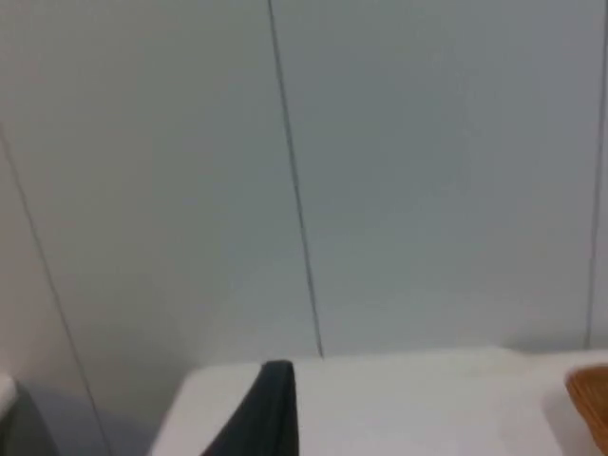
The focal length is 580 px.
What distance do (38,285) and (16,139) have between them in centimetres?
22.1

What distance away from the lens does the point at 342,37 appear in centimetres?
73.1

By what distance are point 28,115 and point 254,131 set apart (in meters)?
0.30

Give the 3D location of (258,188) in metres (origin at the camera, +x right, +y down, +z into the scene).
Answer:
(-0.068, -0.070, 0.809)

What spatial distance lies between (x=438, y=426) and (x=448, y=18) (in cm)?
51.4

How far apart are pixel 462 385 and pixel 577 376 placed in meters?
0.16

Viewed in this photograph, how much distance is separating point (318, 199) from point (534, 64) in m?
0.32

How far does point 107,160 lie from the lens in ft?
2.62

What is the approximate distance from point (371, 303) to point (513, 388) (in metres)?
0.23

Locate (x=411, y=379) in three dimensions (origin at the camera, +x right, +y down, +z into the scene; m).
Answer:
(0.153, 0.208, 0.861)

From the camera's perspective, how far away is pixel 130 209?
2.714 ft

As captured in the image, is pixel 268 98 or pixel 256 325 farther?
pixel 256 325

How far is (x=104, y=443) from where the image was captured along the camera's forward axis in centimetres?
99.8

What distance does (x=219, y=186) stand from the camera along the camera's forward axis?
811mm

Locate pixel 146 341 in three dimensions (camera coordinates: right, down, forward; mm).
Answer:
(-252, 161, 916)

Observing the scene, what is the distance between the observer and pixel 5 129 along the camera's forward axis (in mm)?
789

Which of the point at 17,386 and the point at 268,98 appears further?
the point at 17,386

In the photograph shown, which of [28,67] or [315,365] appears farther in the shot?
[315,365]

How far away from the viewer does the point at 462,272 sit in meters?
0.86

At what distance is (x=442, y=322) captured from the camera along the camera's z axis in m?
0.90

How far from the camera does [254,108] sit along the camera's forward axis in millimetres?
766
